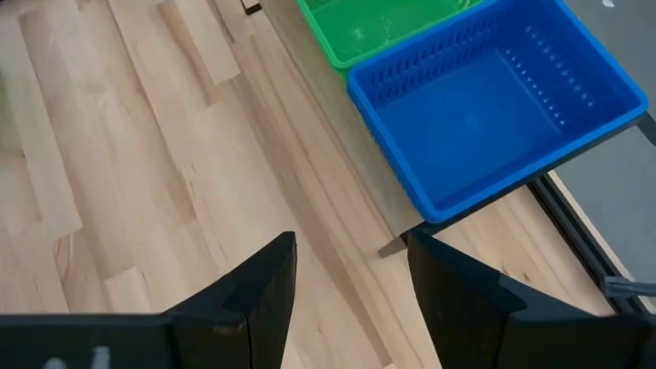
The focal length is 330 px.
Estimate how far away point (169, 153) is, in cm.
44.9
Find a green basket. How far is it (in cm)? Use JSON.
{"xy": [359, 27], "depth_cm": 30.6}
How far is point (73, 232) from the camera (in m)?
0.429
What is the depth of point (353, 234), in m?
0.411
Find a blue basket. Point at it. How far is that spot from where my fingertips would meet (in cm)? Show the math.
Where the fingertips would meet: pixel (357, 244), depth ~ 10.9 cm
Blue basket: pixel (502, 90), depth ~ 26.9 cm
Ahead = object depth - fingertip depth = 26.9 - 10.9 = 16.0 cm
Right of the fingertips ~ 13.3 cm
Down from the fingertips ~ -9.7 cm
Distance = sqrt(ahead**2 + right**2 + down**2) = sqrt(16.0**2 + 13.3**2 + (-9.7)**2) = 23.0 cm
